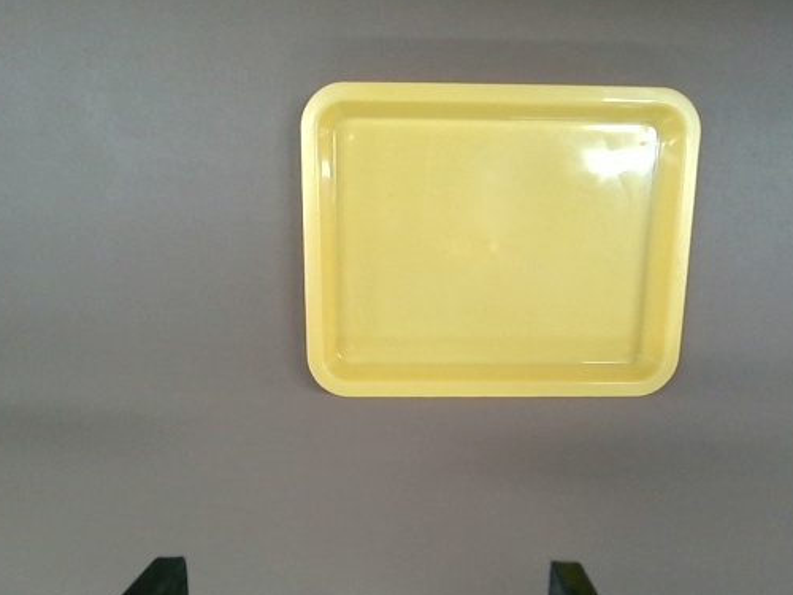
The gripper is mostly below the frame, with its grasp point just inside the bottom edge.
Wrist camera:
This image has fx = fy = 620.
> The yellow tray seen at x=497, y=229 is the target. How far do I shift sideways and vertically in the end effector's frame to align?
8.8 cm to the right / 12.3 cm up
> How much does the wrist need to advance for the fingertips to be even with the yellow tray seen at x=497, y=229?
about 40.2 cm
